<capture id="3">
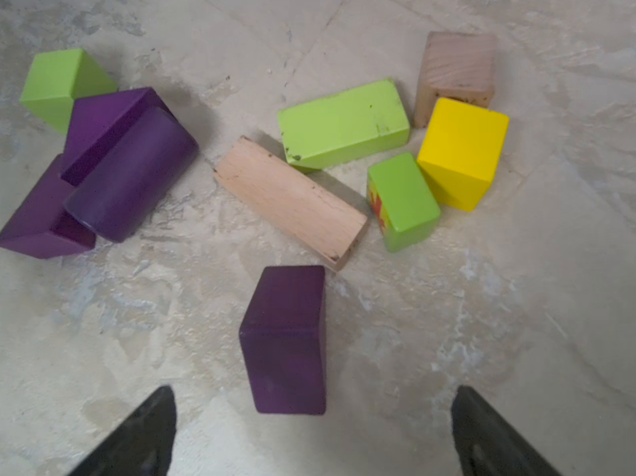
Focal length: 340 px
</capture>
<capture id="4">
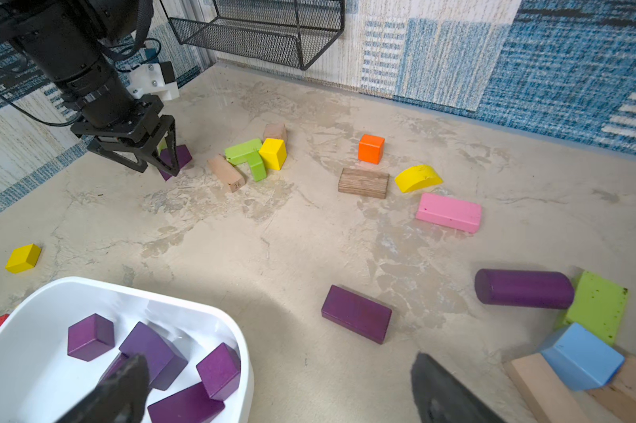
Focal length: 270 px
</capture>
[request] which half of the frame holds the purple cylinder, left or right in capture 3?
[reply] left
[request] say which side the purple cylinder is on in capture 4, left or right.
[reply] right
